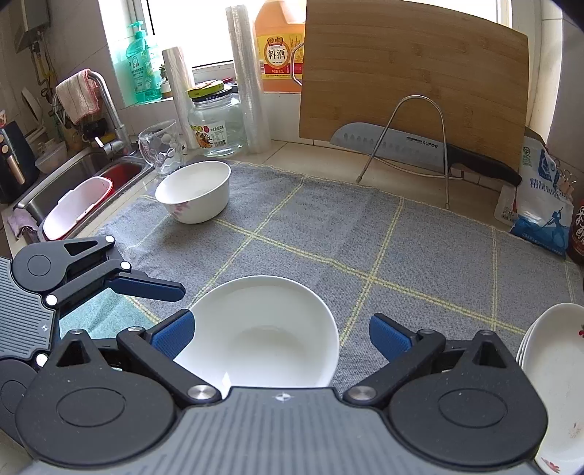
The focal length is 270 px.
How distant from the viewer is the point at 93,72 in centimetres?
45.9

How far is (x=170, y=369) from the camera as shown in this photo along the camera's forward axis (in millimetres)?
63

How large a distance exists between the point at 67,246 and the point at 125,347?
0.13 metres

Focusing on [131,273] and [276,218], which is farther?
[276,218]

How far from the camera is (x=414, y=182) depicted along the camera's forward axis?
39.1cm

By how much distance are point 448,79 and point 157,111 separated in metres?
0.73

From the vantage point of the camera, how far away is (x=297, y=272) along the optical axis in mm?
291

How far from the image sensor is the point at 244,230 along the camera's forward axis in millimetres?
350

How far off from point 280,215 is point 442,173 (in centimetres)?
24.5

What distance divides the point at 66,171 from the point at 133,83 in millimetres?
427

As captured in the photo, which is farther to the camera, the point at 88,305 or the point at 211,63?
the point at 211,63

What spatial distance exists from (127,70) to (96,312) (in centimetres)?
79.0

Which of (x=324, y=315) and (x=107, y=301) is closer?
(x=324, y=315)

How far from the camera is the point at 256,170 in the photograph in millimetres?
444

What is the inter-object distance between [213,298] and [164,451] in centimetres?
14.0

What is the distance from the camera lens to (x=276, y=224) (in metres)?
0.35

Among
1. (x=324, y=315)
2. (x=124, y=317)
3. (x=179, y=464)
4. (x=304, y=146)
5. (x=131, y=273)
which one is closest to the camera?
(x=179, y=464)

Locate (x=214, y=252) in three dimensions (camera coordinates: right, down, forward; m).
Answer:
(-0.083, 0.003, 0.324)

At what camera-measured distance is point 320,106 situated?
0.38m

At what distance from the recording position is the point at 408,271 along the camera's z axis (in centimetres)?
27.4

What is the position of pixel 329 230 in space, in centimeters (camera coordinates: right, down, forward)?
(5.8, -2.5, 33.1)

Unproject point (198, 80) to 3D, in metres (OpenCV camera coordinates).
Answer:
(-0.244, -0.490, 0.647)

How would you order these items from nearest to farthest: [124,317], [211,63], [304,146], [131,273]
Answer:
1. [131,273]
2. [124,317]
3. [304,146]
4. [211,63]
